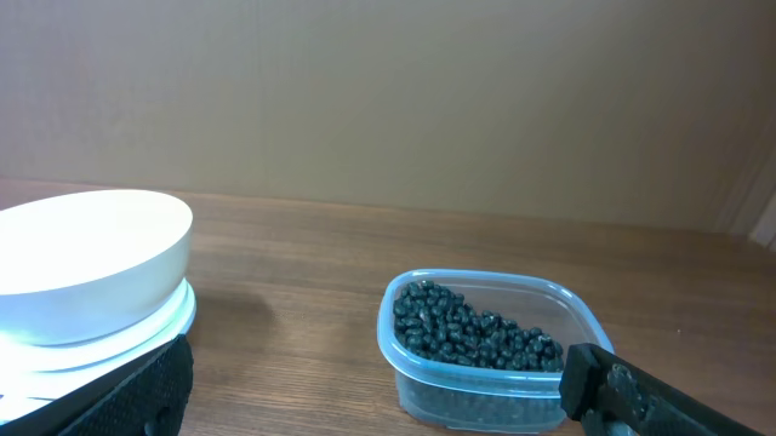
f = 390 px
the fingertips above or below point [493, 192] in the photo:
below
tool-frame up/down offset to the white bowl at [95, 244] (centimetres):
10.6 down
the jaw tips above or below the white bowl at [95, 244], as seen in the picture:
below
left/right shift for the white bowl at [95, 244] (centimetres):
27.7 to the left
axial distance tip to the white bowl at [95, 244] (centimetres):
25.4
